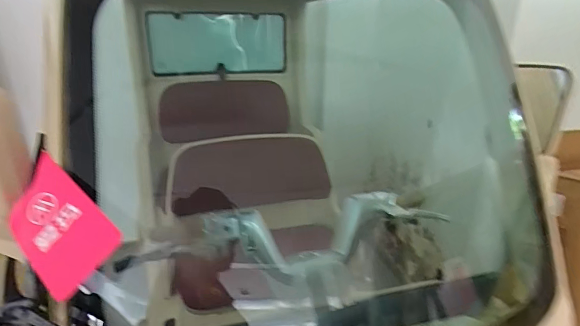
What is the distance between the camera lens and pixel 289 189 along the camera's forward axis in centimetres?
160.3

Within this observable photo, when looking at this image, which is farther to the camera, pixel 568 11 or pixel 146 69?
pixel 146 69

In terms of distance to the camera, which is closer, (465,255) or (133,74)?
(465,255)

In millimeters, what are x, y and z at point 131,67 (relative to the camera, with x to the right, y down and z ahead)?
(-860, -517, 2005)

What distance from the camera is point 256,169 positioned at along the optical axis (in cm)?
159.4

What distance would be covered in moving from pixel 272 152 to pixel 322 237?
408 mm

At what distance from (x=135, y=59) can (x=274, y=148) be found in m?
1.01

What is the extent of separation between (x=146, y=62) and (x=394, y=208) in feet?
6.04

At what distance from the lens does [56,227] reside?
0.46 meters

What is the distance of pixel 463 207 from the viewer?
1.54 m

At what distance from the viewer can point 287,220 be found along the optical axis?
1.60 metres

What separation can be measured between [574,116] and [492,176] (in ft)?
2.52

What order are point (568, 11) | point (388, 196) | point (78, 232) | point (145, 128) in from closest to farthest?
point (78, 232)
point (388, 196)
point (568, 11)
point (145, 128)

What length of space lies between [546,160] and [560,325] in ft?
1.07

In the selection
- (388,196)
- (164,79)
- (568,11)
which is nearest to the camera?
(388,196)

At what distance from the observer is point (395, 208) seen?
81.6 centimetres

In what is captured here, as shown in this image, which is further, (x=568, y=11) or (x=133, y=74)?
(x=133, y=74)

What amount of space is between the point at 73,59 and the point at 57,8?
7.5 cm

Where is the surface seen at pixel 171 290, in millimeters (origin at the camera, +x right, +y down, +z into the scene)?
(-388, 419, 1213)

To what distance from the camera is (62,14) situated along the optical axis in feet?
1.80

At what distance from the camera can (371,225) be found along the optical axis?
82.8 cm

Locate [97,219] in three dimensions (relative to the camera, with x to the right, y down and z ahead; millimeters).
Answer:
(-236, 69, 453)

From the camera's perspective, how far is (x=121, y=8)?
1776mm
